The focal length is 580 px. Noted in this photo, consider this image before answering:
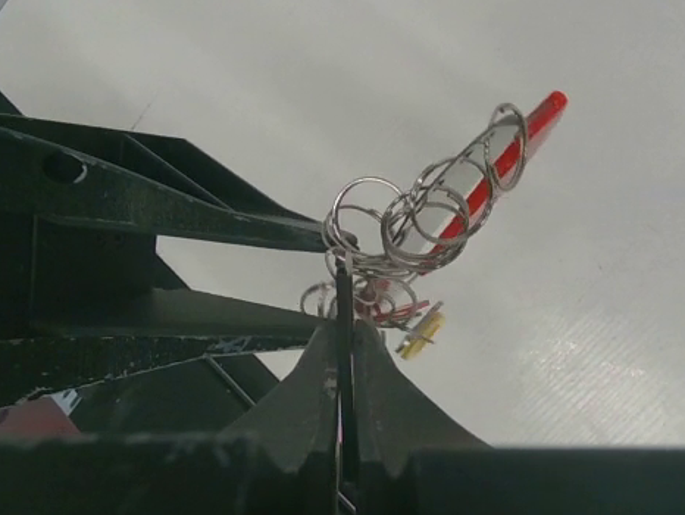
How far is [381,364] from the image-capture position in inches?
4.28

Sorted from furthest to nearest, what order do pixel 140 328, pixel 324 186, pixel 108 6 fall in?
1. pixel 108 6
2. pixel 324 186
3. pixel 140 328

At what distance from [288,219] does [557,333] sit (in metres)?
0.293

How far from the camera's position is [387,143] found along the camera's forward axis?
44.8cm

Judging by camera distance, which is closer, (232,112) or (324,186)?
(324,186)

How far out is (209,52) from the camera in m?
0.501

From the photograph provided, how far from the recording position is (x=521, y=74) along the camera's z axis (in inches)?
16.62

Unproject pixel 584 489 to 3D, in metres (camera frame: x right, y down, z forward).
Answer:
(0.013, 0.013, 0.031)

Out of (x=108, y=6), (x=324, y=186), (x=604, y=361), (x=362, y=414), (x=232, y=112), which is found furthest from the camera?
(x=108, y=6)

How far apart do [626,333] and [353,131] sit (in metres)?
0.250

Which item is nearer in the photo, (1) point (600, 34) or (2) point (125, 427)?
(1) point (600, 34)

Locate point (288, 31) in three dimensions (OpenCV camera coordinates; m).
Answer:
(-0.045, -0.188, 0.480)

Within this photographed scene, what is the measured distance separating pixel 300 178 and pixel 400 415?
0.394m

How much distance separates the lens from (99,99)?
0.533m

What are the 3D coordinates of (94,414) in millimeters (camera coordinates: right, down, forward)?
(-215, 136, 499)

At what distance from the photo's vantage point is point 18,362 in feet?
0.480

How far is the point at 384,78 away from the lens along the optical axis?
1.485 feet

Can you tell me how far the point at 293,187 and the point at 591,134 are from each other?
229 millimetres

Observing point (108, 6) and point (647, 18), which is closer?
point (647, 18)

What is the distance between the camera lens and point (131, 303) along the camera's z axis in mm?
171

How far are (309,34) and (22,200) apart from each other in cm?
38.1

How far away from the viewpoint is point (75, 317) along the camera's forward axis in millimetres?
158

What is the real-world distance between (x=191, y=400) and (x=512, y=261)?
28.1 centimetres
